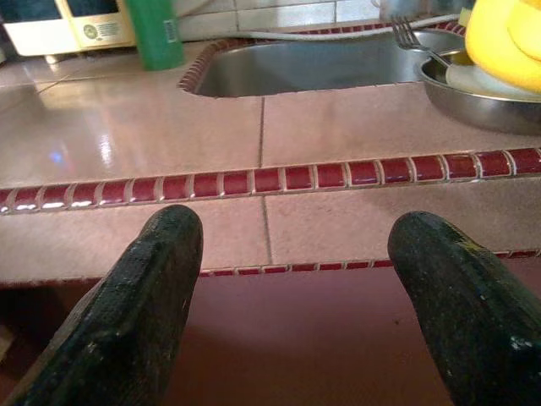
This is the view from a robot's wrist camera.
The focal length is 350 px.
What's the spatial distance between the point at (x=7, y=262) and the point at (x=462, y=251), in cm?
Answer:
29.4 cm
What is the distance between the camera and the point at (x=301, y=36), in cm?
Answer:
59.8 cm
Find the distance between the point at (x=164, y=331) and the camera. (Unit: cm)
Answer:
7.1 cm
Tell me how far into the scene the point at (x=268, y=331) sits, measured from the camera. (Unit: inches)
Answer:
16.1 in
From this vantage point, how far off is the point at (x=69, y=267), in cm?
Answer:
25.0 cm
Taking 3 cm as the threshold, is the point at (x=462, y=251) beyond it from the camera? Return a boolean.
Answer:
True
